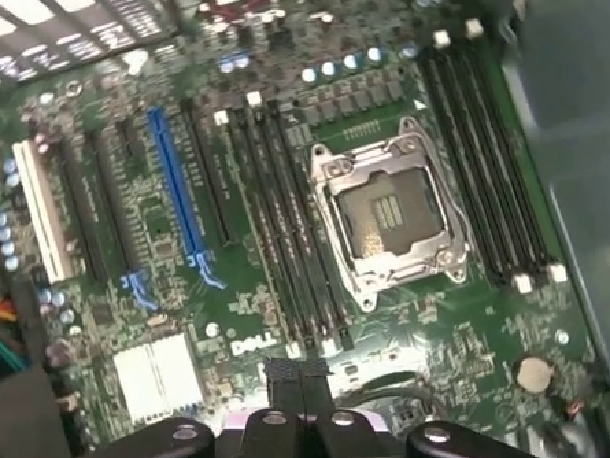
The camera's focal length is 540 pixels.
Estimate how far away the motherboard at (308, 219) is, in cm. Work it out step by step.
Real size ≈ 30.7 cm
Opposite edges: (36, 306), (526, 151)
Size in the image = √((526 − 36)² + (306 − 151)²) = 514 px
Depth = focal length × real size / size in the image = 540 × 30.7 / 514 = 32.3 cm
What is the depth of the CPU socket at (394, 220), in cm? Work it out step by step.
Real size ≈ 8.3 cm
Opposite edges: (370, 145), (413, 280)
Size in the image = √((413 − 370)² + (280 − 145)²) = 142 px
Depth = focal length × real size / size in the image = 540 × 8.3 / 142 = 31.6 cm
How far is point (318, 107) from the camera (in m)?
0.324
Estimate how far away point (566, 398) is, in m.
0.310
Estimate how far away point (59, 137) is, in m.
0.333
